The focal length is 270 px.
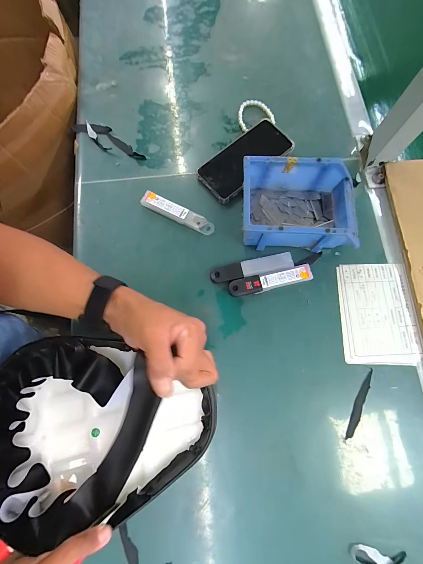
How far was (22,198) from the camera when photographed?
1.744 ft

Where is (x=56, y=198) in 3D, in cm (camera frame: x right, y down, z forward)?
(-32.0, -17.3, 55.9)

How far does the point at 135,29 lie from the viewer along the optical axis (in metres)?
0.61

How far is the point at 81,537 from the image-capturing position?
0.793 feet

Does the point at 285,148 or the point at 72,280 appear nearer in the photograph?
the point at 72,280

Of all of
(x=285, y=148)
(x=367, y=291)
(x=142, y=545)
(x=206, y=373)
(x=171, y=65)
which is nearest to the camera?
(x=206, y=373)

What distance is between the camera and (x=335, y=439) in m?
0.37

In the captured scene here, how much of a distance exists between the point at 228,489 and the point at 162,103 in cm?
63.7

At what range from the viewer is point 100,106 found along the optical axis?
20.01 inches

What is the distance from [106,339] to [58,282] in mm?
88

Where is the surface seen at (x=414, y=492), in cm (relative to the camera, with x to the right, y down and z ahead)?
(26.2, 27.3, 35.0)

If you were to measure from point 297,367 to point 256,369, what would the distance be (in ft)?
0.19

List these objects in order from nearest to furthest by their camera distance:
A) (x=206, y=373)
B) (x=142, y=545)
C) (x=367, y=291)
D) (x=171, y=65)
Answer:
(x=206, y=373) → (x=142, y=545) → (x=367, y=291) → (x=171, y=65)

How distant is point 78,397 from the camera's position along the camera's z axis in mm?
337

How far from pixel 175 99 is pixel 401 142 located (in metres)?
0.39

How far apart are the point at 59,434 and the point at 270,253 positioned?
1.231ft

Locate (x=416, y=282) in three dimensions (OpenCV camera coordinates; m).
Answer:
(0.310, 0.001, 0.409)

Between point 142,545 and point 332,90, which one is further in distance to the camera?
point 332,90

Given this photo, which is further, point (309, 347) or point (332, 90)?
point (332, 90)

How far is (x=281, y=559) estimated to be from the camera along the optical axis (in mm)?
329

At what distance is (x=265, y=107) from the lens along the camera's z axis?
490mm

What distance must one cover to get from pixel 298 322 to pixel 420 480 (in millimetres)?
251

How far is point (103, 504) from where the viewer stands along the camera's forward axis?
11.10 inches
